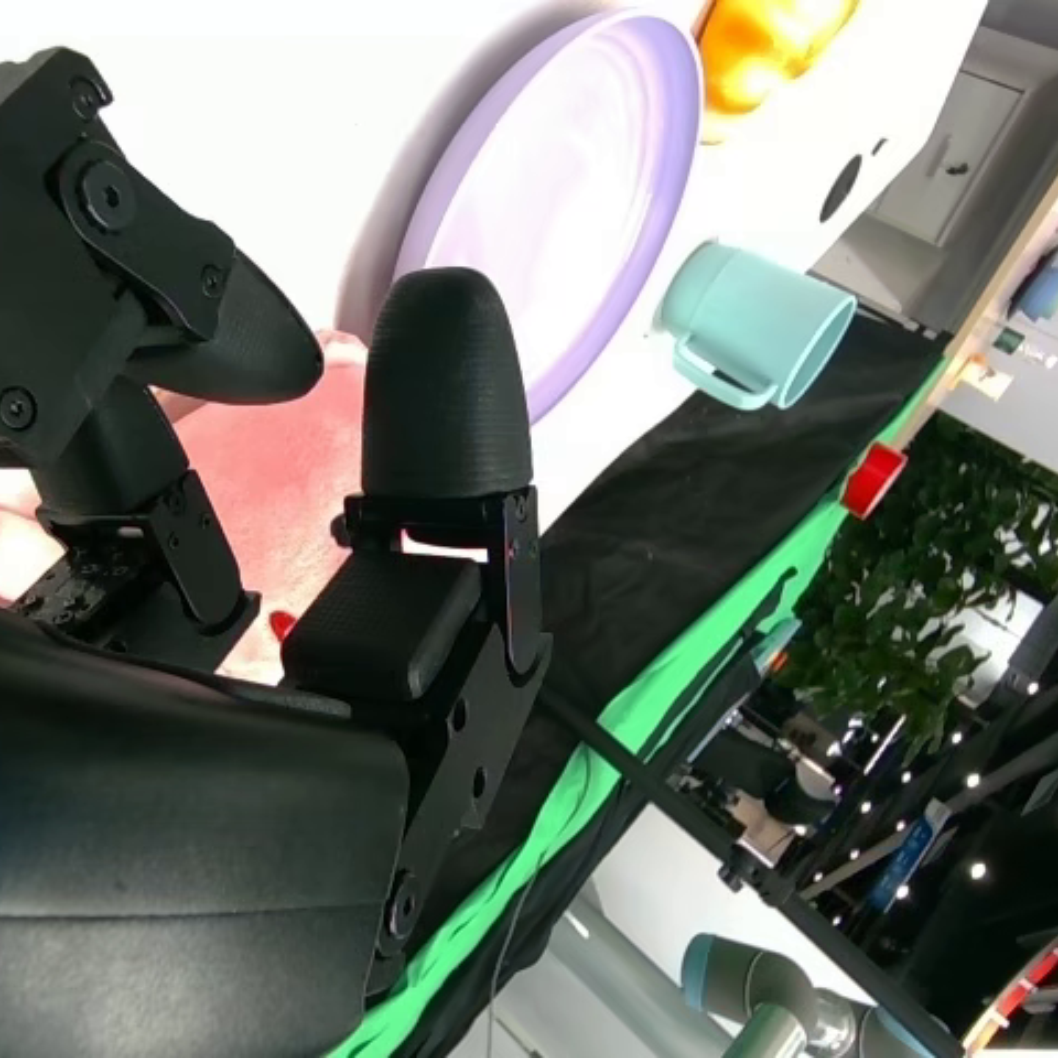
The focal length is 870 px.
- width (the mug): 10.6 centimetres
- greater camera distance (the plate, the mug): The mug
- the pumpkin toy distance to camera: 37.3 centimetres
